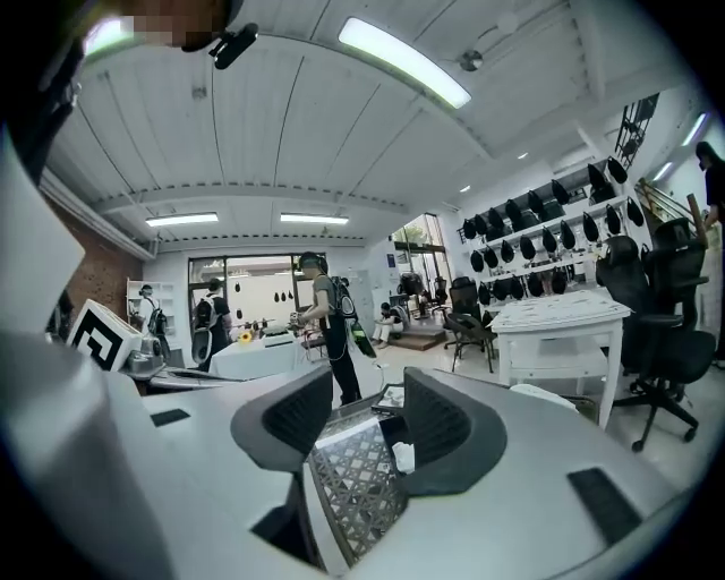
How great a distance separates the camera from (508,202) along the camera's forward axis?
57.07 inches

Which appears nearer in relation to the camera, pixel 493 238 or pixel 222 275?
pixel 493 238

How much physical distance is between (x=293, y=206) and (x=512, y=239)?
3.33 metres

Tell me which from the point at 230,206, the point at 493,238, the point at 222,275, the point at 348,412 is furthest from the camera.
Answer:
the point at 222,275

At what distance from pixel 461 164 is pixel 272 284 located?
467.0 centimetres

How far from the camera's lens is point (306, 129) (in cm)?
142.3

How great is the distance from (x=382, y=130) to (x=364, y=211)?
6.165 ft

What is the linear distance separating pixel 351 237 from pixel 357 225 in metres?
0.72

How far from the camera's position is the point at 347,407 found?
0.52 m

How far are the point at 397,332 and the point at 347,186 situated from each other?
2913mm

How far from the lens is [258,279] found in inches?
151.74

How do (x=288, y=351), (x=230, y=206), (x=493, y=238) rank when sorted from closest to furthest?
(x=288, y=351) → (x=493, y=238) → (x=230, y=206)

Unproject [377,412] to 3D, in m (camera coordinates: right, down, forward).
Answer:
(0.042, 0.407, 0.470)

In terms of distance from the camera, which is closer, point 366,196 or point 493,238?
point 493,238

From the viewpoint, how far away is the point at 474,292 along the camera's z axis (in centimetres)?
237.0

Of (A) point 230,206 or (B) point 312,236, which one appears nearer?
(A) point 230,206

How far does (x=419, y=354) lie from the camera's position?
2603 millimetres

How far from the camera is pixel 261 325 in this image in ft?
12.08

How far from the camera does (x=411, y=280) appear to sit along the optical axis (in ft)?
16.34

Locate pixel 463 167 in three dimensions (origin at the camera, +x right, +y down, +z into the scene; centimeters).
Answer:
(162.7, -193.1, 225.9)

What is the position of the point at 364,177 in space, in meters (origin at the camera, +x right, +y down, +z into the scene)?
(-0.005, -1.671, 2.414)

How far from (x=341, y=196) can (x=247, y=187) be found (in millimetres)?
1467

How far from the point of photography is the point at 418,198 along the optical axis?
316.8 cm
